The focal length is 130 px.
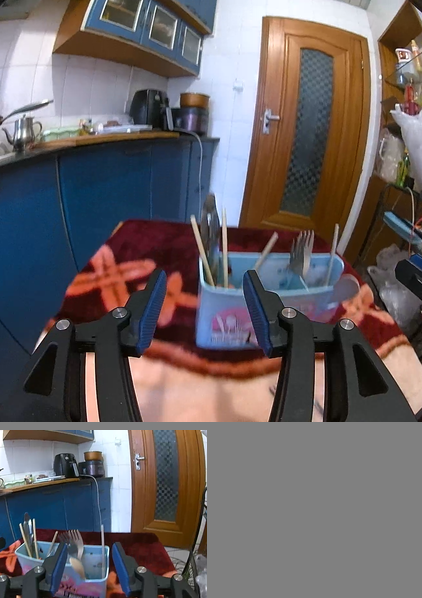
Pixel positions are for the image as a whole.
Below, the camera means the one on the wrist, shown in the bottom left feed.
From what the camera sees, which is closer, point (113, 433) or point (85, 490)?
point (85, 490)

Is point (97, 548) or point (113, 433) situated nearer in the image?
point (97, 548)

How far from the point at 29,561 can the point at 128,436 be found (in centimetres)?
154.9

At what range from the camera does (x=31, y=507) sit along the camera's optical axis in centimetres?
76.0

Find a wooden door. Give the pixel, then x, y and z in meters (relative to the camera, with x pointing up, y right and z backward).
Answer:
(163, 468), at (0.465, 0.643, -1.175)

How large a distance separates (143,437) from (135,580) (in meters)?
1.43

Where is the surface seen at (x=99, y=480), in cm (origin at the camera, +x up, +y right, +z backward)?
(37.7, -3.8, -139.9)

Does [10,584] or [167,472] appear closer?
[10,584]

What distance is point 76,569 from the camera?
0.17 metres

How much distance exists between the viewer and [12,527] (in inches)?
25.83

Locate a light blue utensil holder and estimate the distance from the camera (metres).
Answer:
(20, 554), 0.208 metres

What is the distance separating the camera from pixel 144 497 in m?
1.35

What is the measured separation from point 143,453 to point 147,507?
583 mm

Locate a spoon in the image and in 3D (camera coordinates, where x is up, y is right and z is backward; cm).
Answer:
[77, 566], at (-7.6, -3.6, -17.1)

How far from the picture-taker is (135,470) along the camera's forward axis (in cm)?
130.4

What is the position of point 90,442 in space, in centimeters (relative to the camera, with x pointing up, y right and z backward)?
(98.8, -16.3, -157.7)

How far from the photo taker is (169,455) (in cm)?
110.4

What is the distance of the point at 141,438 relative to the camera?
1.15 meters

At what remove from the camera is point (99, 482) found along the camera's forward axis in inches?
55.43

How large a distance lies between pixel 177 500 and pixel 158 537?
0.47 meters
